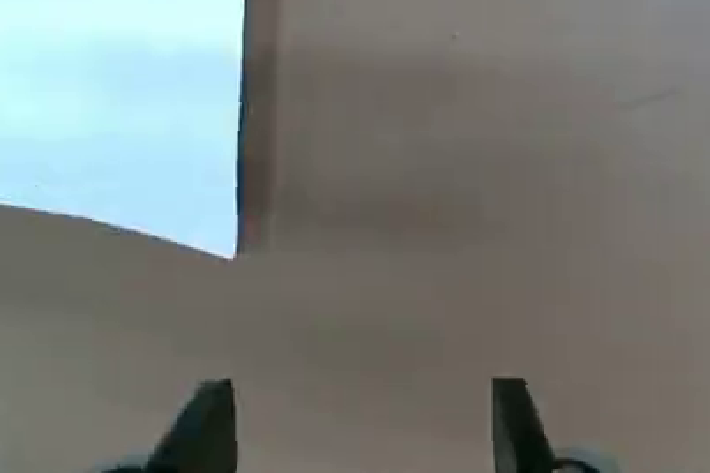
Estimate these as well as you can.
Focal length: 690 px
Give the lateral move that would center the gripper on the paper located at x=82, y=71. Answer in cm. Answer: Left 23.7 cm
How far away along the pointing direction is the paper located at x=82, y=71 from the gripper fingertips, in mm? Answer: 371 mm
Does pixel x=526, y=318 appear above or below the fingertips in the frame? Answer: Above
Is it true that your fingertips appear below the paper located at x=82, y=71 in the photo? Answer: Yes
